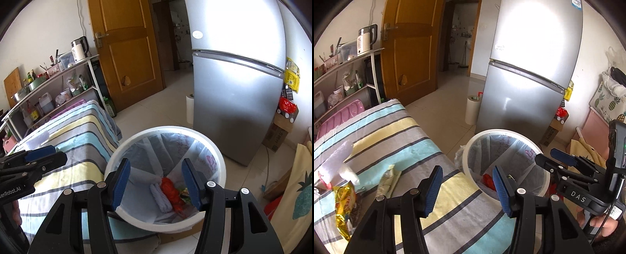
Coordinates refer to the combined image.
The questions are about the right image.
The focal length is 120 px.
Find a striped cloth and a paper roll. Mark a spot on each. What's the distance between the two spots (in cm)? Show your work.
Striped cloth: pixel (396, 140), depth ≈ 22.5 cm
Paper roll: pixel (473, 109), depth ≈ 100.7 cm
Difference in the image plane ≈ 30.8 cm
Depth difference = 100.7 − 22.5 = 78.2 cm
Total distance = √(difference in the image plane² + depth difference²) = √(30.8² + 78.2²) = 84.0 cm
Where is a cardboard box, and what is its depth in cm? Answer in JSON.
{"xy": [554, 128], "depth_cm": 89.3}
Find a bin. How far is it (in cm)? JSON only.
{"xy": [545, 187], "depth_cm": 22.7}
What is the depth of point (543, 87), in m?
0.515
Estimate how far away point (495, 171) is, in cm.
10.7
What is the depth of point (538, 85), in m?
0.521
